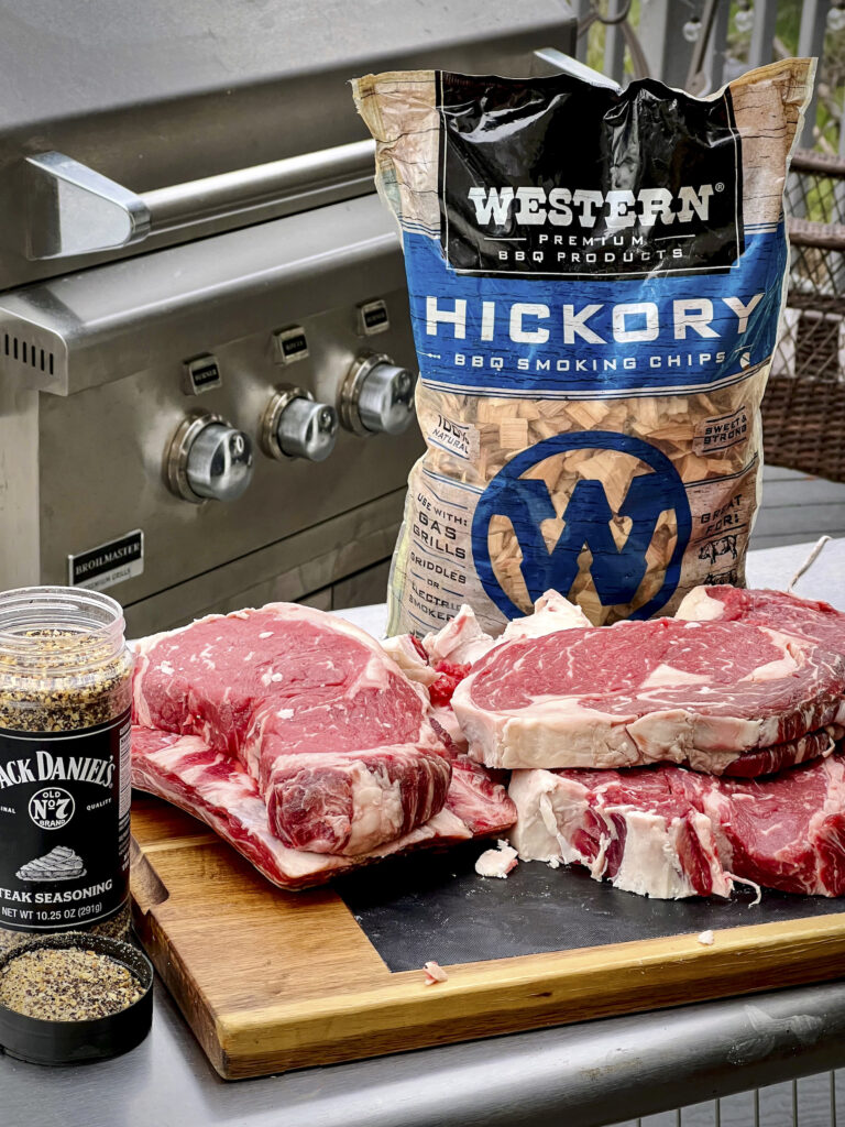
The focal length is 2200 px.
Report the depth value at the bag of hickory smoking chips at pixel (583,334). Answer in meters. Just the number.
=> 1.288
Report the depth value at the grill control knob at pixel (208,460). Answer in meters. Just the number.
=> 1.583
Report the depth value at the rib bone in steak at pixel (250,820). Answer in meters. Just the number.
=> 1.095
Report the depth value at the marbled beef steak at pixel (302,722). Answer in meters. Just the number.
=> 1.118
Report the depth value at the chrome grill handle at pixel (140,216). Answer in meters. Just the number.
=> 1.417
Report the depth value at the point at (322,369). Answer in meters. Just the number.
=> 1.719
